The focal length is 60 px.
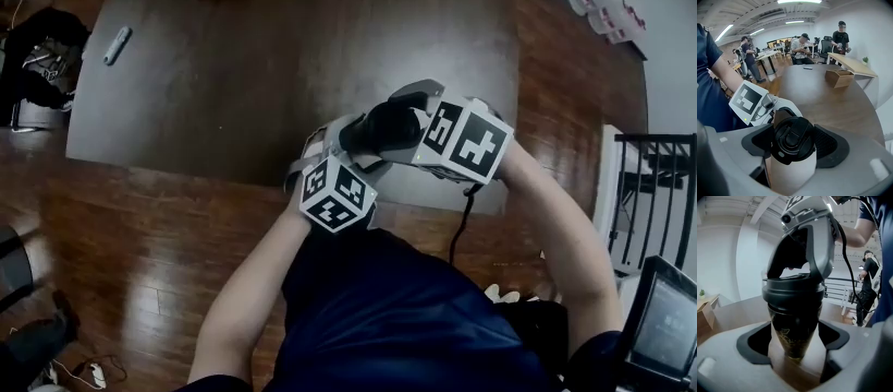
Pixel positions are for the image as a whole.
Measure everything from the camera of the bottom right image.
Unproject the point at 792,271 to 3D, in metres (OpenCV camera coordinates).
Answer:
(-0.115, -1.076, 2.684)

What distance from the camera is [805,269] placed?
3422 mm

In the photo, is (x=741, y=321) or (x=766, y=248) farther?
(x=766, y=248)

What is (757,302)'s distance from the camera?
459 millimetres

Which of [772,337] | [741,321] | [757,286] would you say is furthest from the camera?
[757,286]

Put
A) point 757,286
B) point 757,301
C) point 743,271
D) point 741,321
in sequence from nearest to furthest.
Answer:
point 741,321
point 757,301
point 743,271
point 757,286

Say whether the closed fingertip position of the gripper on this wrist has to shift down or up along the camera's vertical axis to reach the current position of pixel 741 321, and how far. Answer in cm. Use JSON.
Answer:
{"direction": "down", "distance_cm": 9.6}

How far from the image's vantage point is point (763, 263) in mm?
1553

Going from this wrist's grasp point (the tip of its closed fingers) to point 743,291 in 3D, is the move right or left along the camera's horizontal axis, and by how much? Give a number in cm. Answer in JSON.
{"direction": "left", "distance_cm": 129.8}

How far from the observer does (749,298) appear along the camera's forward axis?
130.2 centimetres

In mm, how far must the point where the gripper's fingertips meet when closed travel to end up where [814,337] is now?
147

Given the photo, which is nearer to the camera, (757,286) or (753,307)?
(753,307)

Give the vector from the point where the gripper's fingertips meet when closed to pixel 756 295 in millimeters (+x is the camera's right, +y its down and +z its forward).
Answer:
(-1122, -22, 1344)

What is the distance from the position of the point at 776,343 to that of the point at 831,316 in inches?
11.49

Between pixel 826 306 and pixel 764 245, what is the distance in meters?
2.279

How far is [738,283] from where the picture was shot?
1.011 metres

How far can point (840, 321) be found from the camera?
0.748ft

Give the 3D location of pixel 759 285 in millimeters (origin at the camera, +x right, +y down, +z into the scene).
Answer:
(-1131, -261, 1618)

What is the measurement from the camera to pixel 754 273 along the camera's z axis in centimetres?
128.3

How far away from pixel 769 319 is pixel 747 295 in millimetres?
1488

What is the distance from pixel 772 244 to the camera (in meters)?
1.573

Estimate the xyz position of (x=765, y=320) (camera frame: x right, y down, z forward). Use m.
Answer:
(-0.150, 0.137, 0.257)

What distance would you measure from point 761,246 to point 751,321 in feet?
7.018

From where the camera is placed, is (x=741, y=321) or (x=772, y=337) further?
(x=741, y=321)

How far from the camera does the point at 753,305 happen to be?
1.310 ft

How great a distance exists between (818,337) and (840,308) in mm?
287

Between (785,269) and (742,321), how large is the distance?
7.983ft
